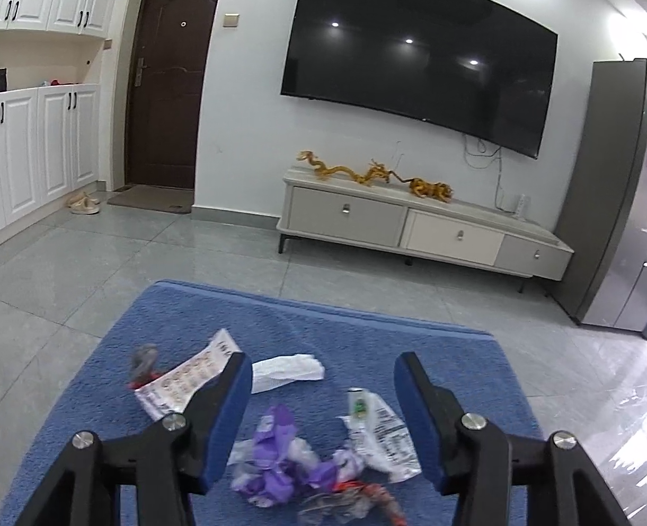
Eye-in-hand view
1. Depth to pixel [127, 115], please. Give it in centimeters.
Around 219.9 centimeters
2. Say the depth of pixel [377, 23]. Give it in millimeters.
Around 1371 millimeters
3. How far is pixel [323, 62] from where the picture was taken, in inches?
Around 58.5 inches
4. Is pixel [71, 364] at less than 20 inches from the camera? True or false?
False
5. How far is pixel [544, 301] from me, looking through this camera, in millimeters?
Around 1782 millimeters
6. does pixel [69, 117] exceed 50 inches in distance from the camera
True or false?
True
